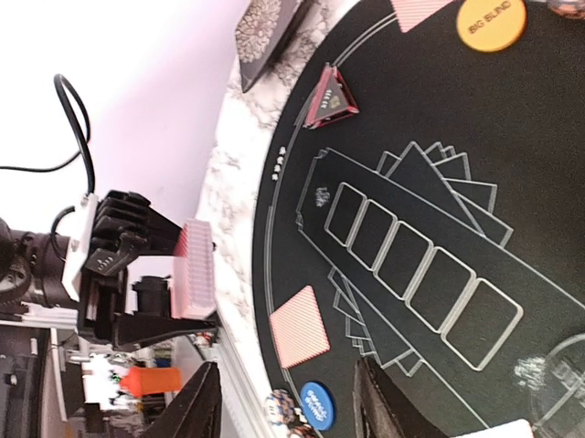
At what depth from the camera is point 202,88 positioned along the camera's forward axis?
0.603 metres

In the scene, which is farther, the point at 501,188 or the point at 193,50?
the point at 193,50

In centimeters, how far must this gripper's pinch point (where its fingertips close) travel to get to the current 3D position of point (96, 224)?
11.3

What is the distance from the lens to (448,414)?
0.150 meters

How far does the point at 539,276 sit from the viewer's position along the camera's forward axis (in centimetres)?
12.0

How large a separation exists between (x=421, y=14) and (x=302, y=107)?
167 mm

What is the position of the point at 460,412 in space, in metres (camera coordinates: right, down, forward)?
(0.105, 0.118, 0.144)

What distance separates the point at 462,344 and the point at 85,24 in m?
0.727

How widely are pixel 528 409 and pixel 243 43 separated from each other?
57.2 cm

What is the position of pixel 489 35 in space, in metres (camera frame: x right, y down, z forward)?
(0.124, -0.110, 0.141)

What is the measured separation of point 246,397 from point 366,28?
47.6 cm

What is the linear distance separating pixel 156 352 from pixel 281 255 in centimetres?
78.1

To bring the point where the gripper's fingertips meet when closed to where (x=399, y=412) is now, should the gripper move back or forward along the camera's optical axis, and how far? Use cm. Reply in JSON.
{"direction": "back", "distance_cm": 3.2}

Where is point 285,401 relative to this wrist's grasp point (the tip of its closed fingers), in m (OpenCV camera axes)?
(0.000, 0.144, 0.202)

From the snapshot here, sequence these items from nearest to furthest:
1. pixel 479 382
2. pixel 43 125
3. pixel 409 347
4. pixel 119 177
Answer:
pixel 479 382 → pixel 409 347 → pixel 43 125 → pixel 119 177

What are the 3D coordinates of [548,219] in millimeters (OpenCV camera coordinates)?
(131, 1, 119)

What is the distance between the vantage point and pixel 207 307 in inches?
7.31

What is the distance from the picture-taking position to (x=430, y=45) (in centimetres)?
18.6

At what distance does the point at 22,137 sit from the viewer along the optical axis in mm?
493

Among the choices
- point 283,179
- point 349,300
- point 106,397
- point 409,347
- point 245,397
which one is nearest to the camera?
point 409,347

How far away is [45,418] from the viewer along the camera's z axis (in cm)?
323.1

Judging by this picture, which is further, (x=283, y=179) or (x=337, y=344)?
(x=283, y=179)

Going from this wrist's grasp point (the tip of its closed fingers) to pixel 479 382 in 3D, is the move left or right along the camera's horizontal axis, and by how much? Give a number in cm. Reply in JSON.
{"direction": "right", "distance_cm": 11.0}

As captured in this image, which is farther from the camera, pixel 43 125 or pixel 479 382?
pixel 43 125

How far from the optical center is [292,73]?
1.178ft

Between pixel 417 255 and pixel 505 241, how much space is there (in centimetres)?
6.2

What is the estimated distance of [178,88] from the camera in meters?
0.585
